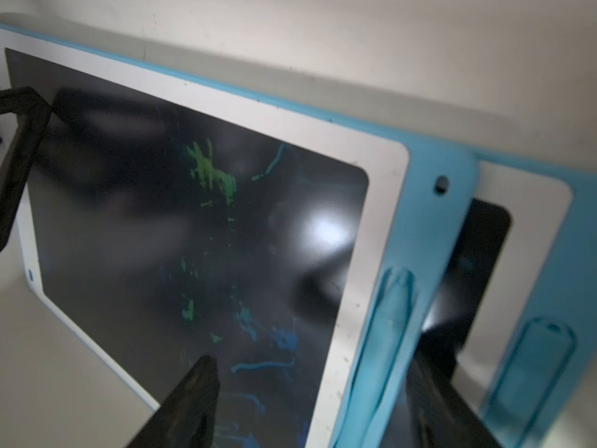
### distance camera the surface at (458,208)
Its depth is about 0.077 m.

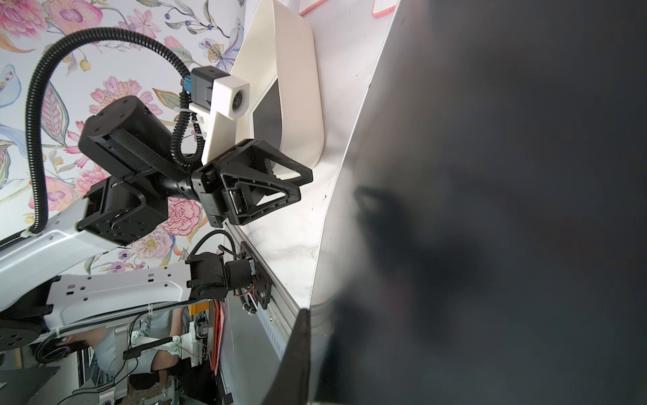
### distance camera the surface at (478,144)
Its depth is about 0.159 m.

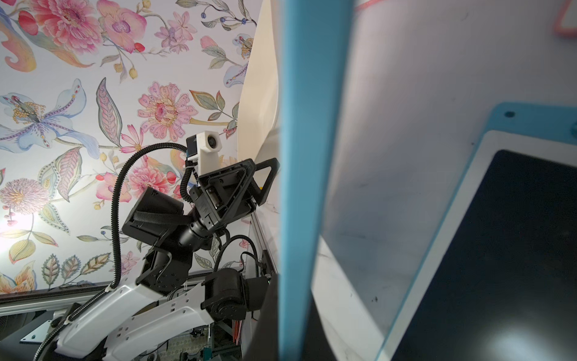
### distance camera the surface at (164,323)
Its depth is about 0.383 m.

